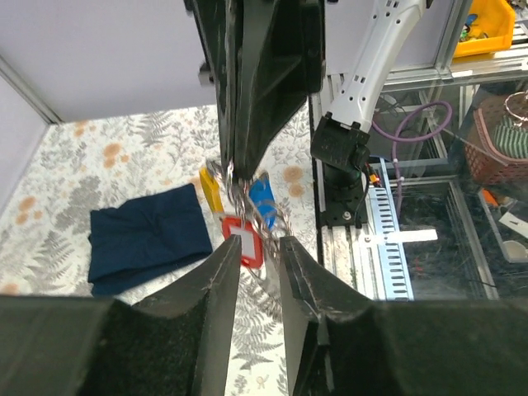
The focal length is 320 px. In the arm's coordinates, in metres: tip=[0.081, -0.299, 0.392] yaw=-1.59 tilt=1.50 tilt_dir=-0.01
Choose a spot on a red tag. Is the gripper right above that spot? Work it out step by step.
Red tag: at (250, 237)
Where the gripper would land: (303, 368)
Error right in the image ≈ -0.005 m
Error up in the image ≈ 0.010 m
Image right, in the arm's axes = (cos(yaw), sin(yaw)) = (cos(-1.59), sin(-1.59)) = (-0.019, -1.000)
Image up, in the arm's axes = (-sin(yaw), cos(yaw)) = (1.000, -0.019)
Move = error right × image right + error up × image up = -0.005 × (-0.019, -1.000) + 0.010 × (1.000, -0.019) = (0.010, 0.005) m
Target = tip + move = (0.081, -0.299) + (0.010, 0.005) = (0.091, -0.294) m
Length of the move = √(0.010² + 0.005²) = 0.011 m
Lined up (within 0.02 m)? 0.011 < 0.02, so yes
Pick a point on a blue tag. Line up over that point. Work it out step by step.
Blue tag: at (261, 193)
Where the gripper would land: (303, 368)
Error right in the image ≈ 0.001 m
Error up in the image ≈ 0.031 m
Image right, in the arm's axes = (cos(yaw), sin(yaw)) = (cos(-1.59), sin(-1.59)) = (-0.019, -1.000)
Image up, in the arm's axes = (-sin(yaw), cos(yaw)) = (1.000, -0.019)
Move = error right × image right + error up × image up = 0.001 × (-0.019, -1.000) + 0.031 × (1.000, -0.019) = (0.031, -0.002) m
Target = tip + move = (0.081, -0.299) + (0.031, -0.002) = (0.112, -0.301) m
Length of the move = √(0.031² + (-0.002)²) = 0.031 m
Lined up before the move (within 0.02 m)? 0.031 ≥ 0.02, so no
